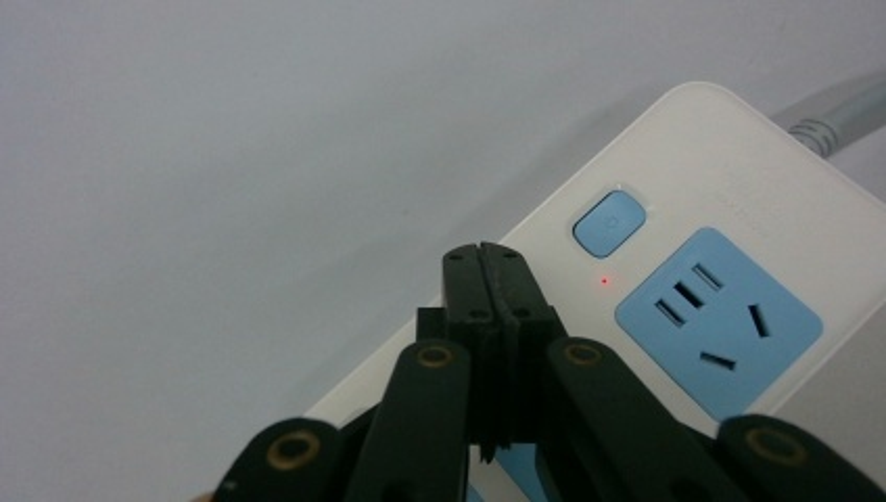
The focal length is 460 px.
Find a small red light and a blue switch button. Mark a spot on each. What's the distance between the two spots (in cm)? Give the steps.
Small red light: at (604, 281), depth ~ 11.2 cm
Blue switch button: at (609, 220), depth ~ 11.6 cm
Gap across the image ~ 1.5 cm
Depth gap = 11.6 - 11.2 = 0.4 cm
Distance = sqrt(gap across the image**2 + depth gap**2) = sqrt(1.5**2 + 0.4**2) = 1.6 cm
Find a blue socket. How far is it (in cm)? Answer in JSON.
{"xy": [717, 318], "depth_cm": 10.7}
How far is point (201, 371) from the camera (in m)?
0.15
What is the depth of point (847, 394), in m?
0.13
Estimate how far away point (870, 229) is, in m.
0.11
